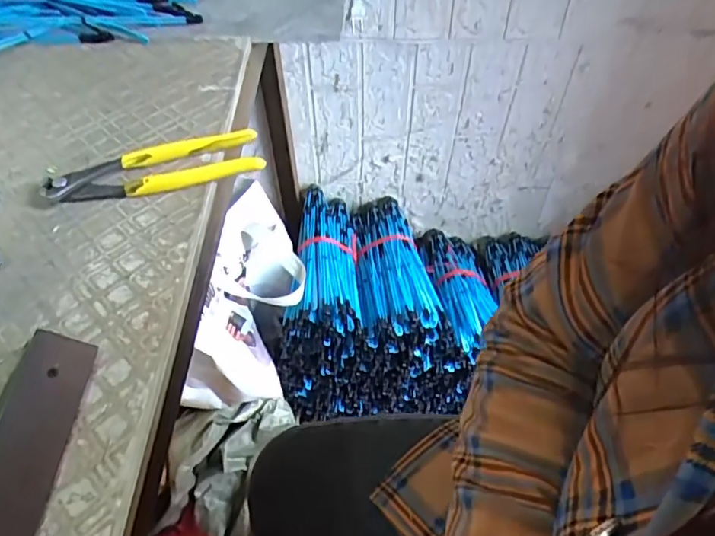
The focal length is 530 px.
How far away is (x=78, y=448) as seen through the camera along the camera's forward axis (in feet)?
0.95

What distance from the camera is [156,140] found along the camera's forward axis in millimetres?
453

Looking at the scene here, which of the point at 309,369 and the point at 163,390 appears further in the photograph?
the point at 309,369

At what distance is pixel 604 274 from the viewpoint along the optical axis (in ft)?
0.88

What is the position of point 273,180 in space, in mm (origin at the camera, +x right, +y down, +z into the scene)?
(-144, -150, 905)

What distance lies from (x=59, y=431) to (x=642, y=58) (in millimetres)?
809

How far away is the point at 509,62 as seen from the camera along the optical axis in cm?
73.9

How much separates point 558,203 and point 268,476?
715 millimetres

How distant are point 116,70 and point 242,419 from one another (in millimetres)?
575

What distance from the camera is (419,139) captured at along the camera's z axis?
2.852 feet

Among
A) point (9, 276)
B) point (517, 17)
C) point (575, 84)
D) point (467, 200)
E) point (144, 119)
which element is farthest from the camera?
point (467, 200)

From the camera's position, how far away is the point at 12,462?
0.27 meters

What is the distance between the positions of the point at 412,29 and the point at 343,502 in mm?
587

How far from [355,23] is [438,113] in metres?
0.20

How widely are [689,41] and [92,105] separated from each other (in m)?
0.75

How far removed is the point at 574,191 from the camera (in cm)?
92.9

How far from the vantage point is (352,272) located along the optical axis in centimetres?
84.3

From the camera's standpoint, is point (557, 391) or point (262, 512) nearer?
point (557, 391)

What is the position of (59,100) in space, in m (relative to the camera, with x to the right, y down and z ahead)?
(-0.277, -0.156, 0.489)

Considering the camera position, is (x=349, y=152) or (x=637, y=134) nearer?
(x=637, y=134)

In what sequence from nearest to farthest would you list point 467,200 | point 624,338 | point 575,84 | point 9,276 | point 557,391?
point 624,338, point 557,391, point 9,276, point 575,84, point 467,200

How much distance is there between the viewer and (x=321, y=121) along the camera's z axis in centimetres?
85.9

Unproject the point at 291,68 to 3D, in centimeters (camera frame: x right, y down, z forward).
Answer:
(-10.0, -29.9, 79.2)
